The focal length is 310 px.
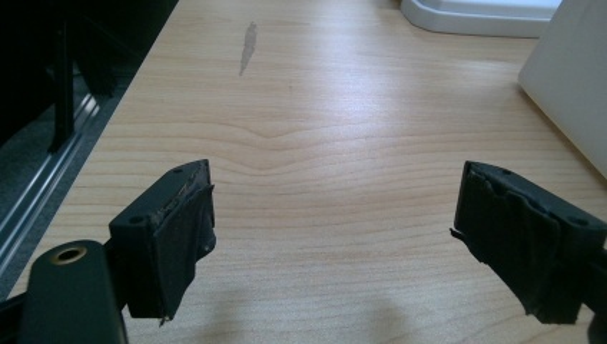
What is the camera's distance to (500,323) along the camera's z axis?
0.362ft

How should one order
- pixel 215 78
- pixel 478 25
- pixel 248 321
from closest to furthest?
pixel 248 321 < pixel 215 78 < pixel 478 25

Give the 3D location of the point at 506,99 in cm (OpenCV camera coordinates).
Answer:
(14.8, -5.2, 22.2)

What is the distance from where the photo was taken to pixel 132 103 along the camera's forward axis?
7.05 inches

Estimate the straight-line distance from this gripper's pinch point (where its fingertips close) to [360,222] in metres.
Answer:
0.031

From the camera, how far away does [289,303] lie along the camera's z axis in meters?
0.109

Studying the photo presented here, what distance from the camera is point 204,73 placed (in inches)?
8.20

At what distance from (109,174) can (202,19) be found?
18.6cm

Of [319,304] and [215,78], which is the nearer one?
[319,304]

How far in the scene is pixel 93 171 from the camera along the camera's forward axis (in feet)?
0.465

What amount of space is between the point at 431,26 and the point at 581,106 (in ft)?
0.521

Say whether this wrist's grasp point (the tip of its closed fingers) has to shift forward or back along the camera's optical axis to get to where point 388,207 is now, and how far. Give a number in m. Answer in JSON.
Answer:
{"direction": "forward", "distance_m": 0.031}

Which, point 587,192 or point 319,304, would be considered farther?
point 587,192

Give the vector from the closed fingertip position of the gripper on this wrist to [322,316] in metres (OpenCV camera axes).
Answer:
(-0.004, 0.043, -0.006)

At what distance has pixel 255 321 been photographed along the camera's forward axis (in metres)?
0.103

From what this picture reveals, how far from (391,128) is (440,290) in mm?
98

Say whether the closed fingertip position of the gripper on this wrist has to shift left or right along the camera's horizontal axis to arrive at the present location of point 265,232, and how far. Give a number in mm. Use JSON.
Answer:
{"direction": "left", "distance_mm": 26}

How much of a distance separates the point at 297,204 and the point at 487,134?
0.437ft

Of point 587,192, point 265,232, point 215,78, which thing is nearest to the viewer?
point 265,232

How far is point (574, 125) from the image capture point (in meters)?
0.183

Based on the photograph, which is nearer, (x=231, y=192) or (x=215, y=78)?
(x=231, y=192)

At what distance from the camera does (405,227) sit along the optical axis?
5.35 inches

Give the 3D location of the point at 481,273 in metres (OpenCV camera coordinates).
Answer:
(0.072, 0.041, 0.124)

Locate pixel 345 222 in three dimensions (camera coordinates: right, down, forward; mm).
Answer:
(19, 22, 135)

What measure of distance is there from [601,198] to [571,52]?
9.0 cm

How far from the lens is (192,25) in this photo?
26.0 cm

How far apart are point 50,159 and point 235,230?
114.4 cm
